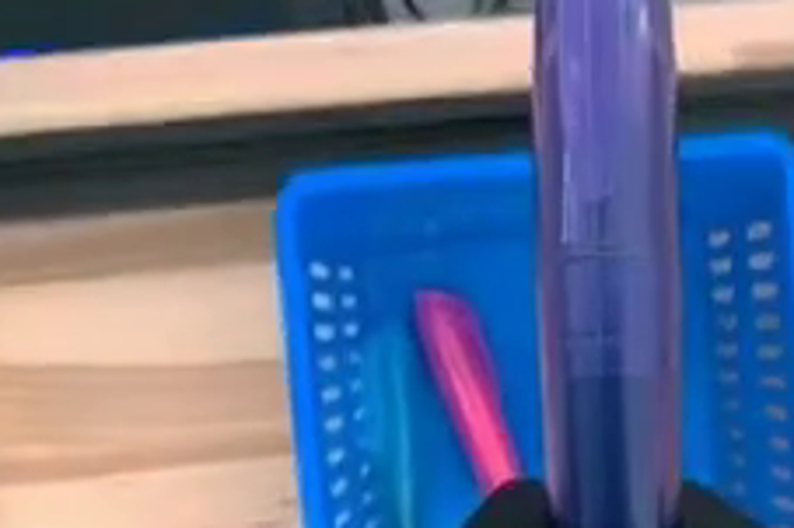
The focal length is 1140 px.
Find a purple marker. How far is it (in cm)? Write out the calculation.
Location: (606, 85)
Opposite edges: (543, 379), (676, 376)
Size in pixels = √((676 − 543)² + (379 − 376)²) = 133 px
Actual size ≈ 1.1 cm
Distance from the camera = focal length × actual size ÷ size in pixels = 1140 × 1.1 ÷ 133 = 9.4 cm
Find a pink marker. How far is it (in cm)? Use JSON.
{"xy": [449, 333], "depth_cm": 28.6}
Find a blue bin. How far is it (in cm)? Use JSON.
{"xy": [397, 229], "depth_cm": 26.6}
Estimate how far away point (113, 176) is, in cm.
28.3
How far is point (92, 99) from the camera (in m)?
0.28
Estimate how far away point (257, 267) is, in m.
0.29
